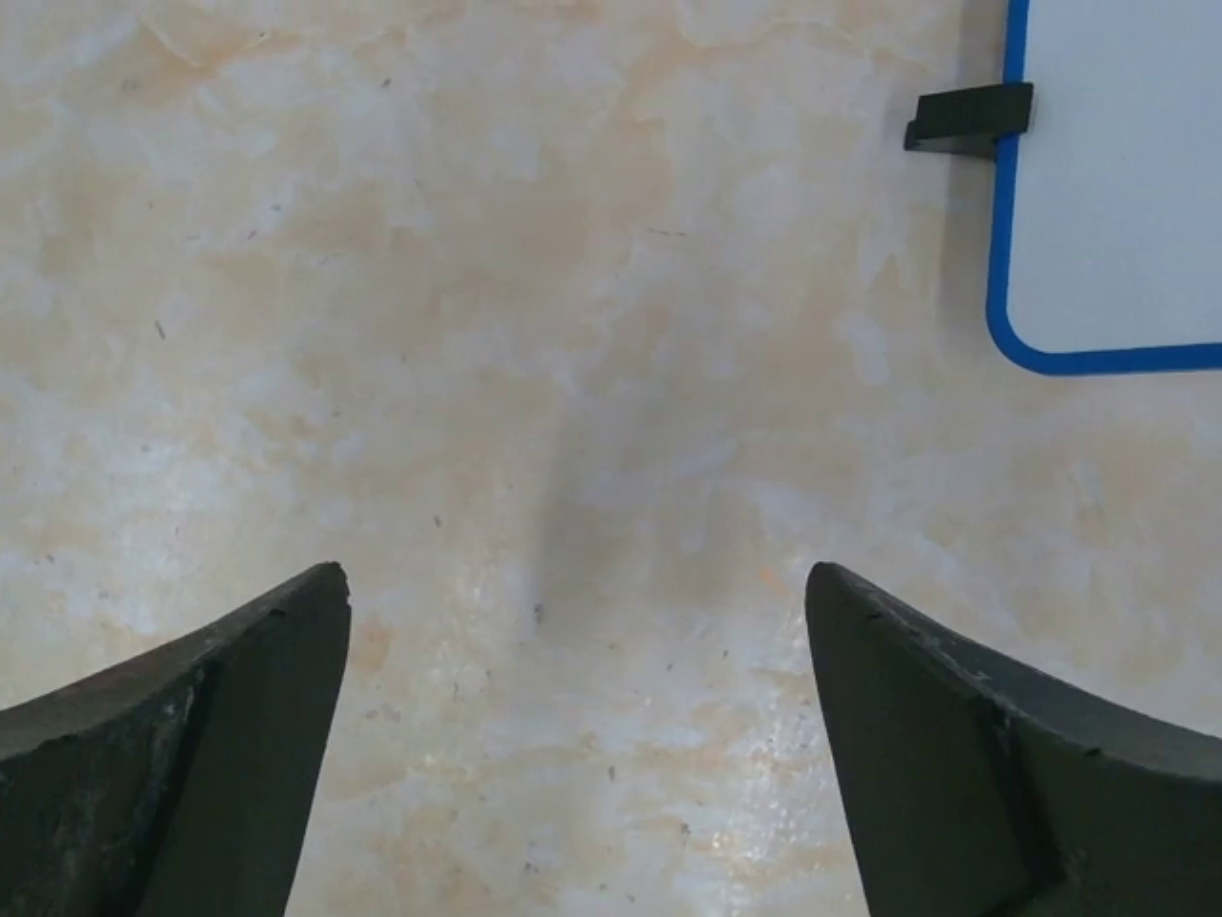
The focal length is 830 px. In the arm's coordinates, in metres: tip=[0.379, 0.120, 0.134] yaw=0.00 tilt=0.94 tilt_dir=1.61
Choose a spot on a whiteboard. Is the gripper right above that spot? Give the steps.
Whiteboard: pixel (1203, 191)
Going straight down, the gripper lands at: (601, 552)
Error right in the picture ~ 0.145 m
Error up in the picture ~ 0.089 m
Picture right, in the arm's axes = (cos(yaw), sin(yaw)) = (cos(0.00), sin(0.00)) = (1.000, 0.000)
Picture up, in the arm's axes = (-sin(yaw), cos(yaw)) = (0.000, 1.000)
Move = error right * picture right + error up * picture up = 0.145 * (1.000, 0.000) + 0.089 * (0.000, 1.000) = (0.145, 0.089) m
Goal = tip + move = (0.379, 0.120) + (0.145, 0.089) = (0.524, 0.209) m
Length of the move = sqrt(0.145**2 + 0.089**2) = 0.170 m
Lined up (within 0.02 m)? 0.170 >= 0.02, so no
